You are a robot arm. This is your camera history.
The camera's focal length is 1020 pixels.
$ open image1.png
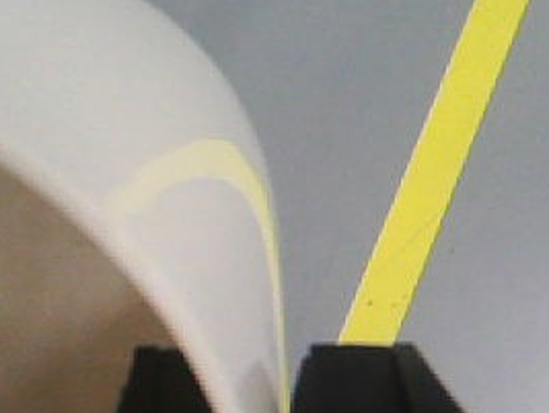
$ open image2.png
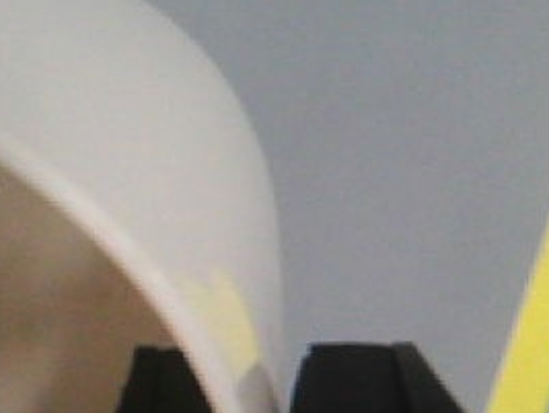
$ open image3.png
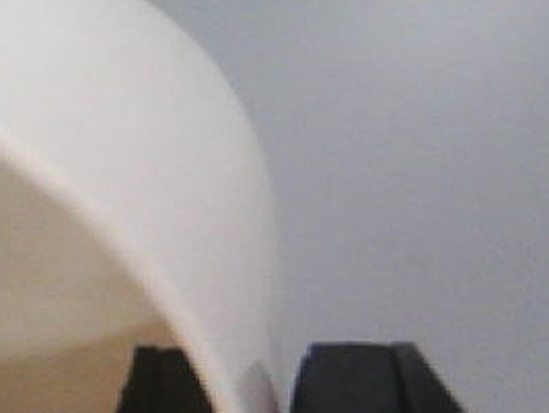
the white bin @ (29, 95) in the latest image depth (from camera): 9.8 centimeters
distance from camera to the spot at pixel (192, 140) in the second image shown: 11.9 centimeters
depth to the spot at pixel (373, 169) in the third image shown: 114.8 centimeters
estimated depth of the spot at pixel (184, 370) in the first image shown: 10.3 centimeters
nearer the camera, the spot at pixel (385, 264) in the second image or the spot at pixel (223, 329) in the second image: the spot at pixel (223, 329) in the second image
